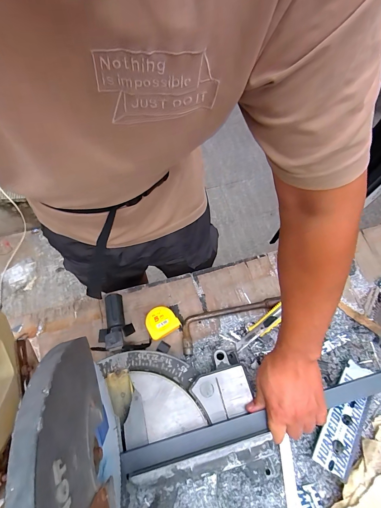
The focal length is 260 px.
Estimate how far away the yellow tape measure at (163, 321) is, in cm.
60.7
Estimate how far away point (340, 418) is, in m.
0.489
